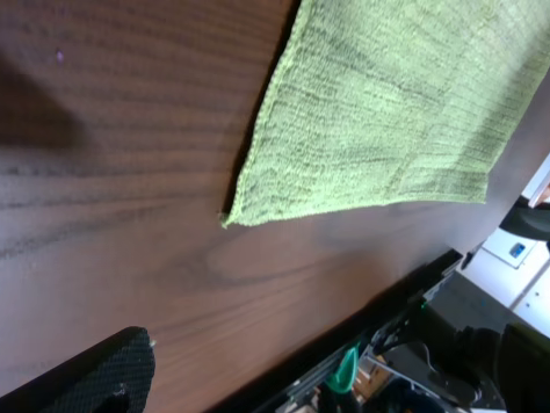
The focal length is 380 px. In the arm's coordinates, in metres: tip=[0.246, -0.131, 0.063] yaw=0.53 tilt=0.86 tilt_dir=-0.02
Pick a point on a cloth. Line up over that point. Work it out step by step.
Cloth: pixel (405, 80)
Going straight down, the gripper lands at: (160, 186)
Offset right in the image ≈ 0.142 m
Offset up in the image ≈ -0.016 m (measured in the arm's xy plane; from this camera angle, the point appears above the landing spot)
Image right, in the arm's axes = (cos(yaw), sin(yaw)) = (cos(0.53), sin(0.53)) = (0.863, 0.506)
Image up, in the arm's axes = (-sin(yaw), cos(yaw)) = (-0.506, 0.863)
Move = offset right × image right + offset up × image up = 0.142 × (0.863, 0.506) + (-0.016) × (-0.506, 0.863) = (0.131, 0.058) m
Goal = tip + move = (0.246, -0.131) + (0.131, 0.058) = (0.377, -0.073) m
Distance to move = √(0.131² + 0.058²) = 0.143 m
Lined up before the move (within 0.02 m)? 0.143 ≥ 0.02, so no
